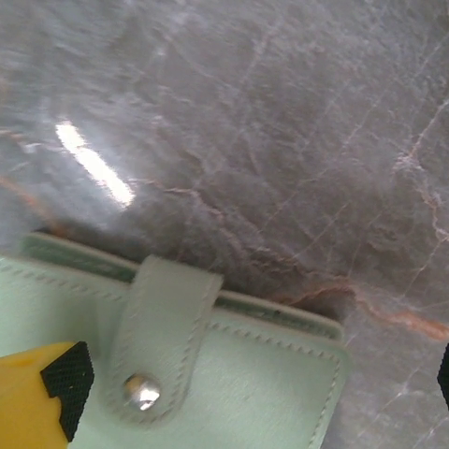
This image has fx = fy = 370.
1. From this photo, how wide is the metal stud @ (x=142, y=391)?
0.010 meters
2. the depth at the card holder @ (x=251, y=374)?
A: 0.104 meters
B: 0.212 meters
A
